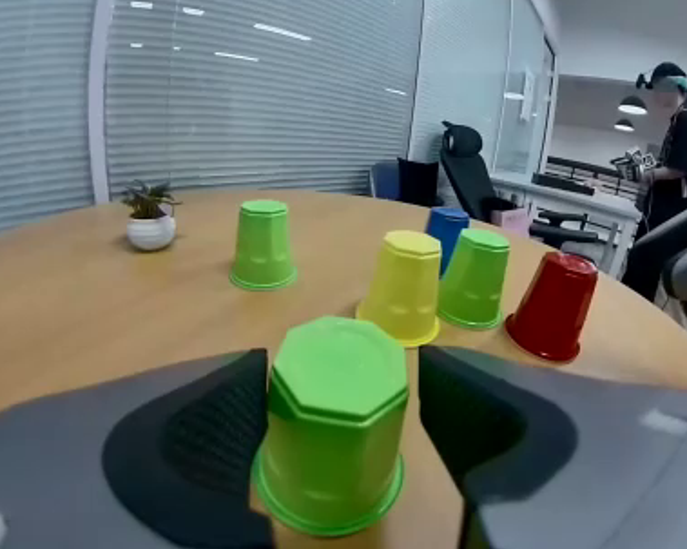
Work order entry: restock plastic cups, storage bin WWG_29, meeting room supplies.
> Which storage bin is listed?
Storage bin WWG_29.
> Give the depth of the spot at (209, 354) relative to the camera. Use centimetres. Answer in a sentence.
I'd say 18.9 centimeters.
> Estimate depth: the spot at (571, 321). Use centimetres. Answer in a sentence.
It's about 18.8 centimeters away.
> distance from camera to the held green cup at (334, 421), in centimetres? Tell me briefly.
Looks like 9.2 centimeters.
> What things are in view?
Several colored cups, a small potted plant, a round table, office chairs, window blinds, a person and two dark gripper fingers are in view.
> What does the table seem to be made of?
The table seems to be made of light brown wood or a wood-look laminate.
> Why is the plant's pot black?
It isn't black; the pot is white.
